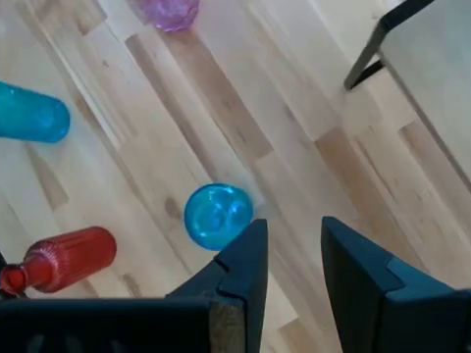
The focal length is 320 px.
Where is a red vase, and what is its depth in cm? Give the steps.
Location: (67, 256)
Edge pixels: (2, 287), (112, 236)
Apparent size = √((112 - 2)² + (287 - 236)²) = 121 px
Actual size ≈ 12.9 cm
Distance = focal length × actual size / apparent size = 320 × 12.9 / 121 = 34.1 cm
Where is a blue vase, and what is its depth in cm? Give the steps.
Location: (220, 209)
Edge pixels: (193, 237), (240, 189)
Apparent size = √((240 - 193)² + (237 - 189)²) = 67 px
Actual size ≈ 6.8 cm
Distance = focal length × actual size / apparent size = 320 × 6.8 / 67 = 32.5 cm
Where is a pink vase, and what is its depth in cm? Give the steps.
Location: (172, 14)
Edge pixels: (145, 16), (195, 16)
Apparent size = 195 - 145 = 50 px
Actual size ≈ 6.3 cm
Distance = focal length × actual size / apparent size = 320 × 6.3 / 50 = 40.3 cm
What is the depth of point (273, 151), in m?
0.398
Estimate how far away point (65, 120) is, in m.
0.420
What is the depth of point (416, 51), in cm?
23.6
